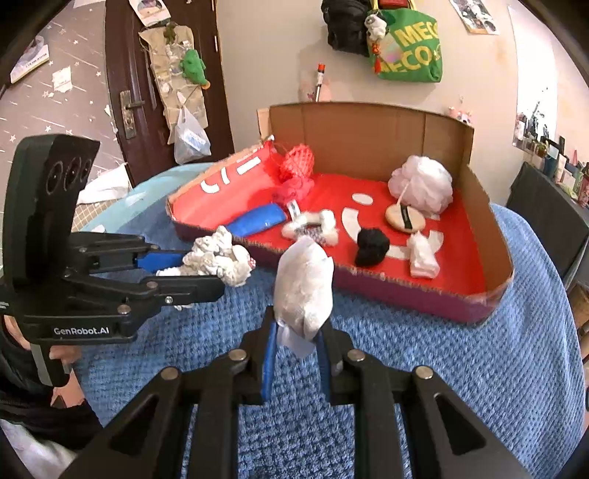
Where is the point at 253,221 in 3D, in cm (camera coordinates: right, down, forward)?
(-4.9, -4.1, 26.0)

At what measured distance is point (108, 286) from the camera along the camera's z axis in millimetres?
88

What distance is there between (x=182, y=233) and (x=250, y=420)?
0.23 m

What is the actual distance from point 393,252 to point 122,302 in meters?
0.23

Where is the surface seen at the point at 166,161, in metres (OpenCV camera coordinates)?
(-0.695, -0.508, 1.001)

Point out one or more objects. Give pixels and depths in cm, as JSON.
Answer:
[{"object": "white pouch", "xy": [304, 284], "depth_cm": 10.7}, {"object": "box", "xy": [368, 284], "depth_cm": 16.2}]

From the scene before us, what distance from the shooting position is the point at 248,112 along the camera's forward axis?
1.22m

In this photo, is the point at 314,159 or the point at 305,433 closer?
the point at 305,433

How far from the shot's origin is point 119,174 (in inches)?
28.72

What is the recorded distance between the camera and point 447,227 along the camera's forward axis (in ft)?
0.82

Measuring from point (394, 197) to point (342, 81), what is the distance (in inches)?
38.14

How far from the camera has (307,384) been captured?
0.14 m

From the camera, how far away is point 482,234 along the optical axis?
16.7 centimetres

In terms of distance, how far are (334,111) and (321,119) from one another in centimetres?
2.7

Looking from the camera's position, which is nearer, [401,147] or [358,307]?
[358,307]

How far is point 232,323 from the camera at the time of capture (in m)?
0.18

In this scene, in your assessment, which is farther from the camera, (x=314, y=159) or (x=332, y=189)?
(x=314, y=159)

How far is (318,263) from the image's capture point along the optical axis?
114 mm
